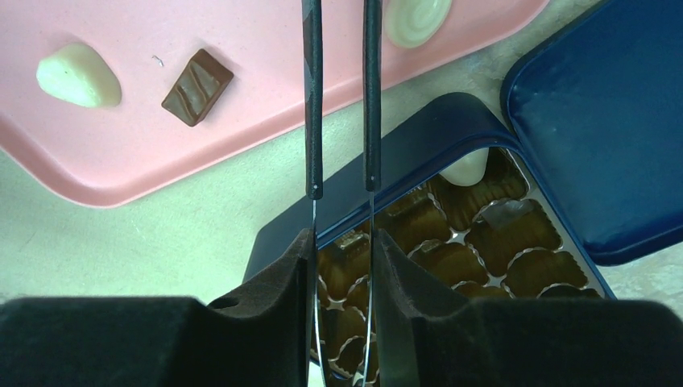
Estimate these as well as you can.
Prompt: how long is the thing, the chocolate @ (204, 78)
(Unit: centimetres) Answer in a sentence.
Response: I'd say 3.6cm.

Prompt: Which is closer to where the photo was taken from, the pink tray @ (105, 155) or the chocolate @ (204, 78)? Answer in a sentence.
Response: The chocolate is closer.

